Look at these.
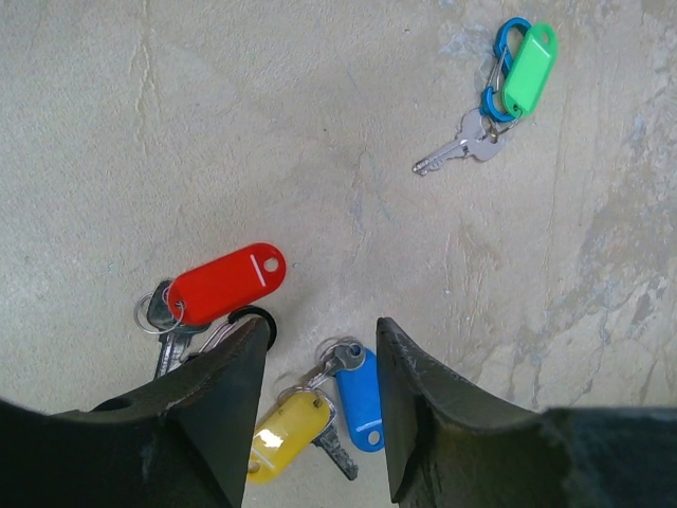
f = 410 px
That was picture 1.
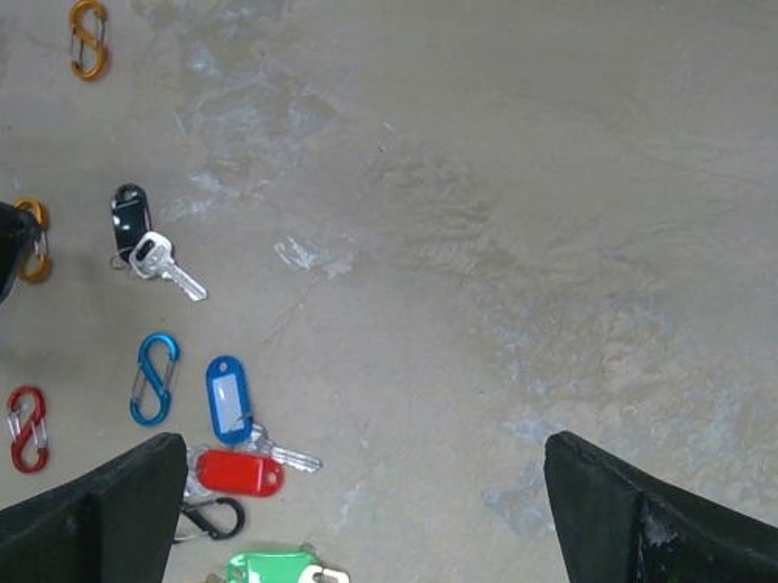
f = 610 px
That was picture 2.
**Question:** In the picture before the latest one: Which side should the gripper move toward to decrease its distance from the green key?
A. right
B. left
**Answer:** A

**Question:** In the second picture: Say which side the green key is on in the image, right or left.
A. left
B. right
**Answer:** A

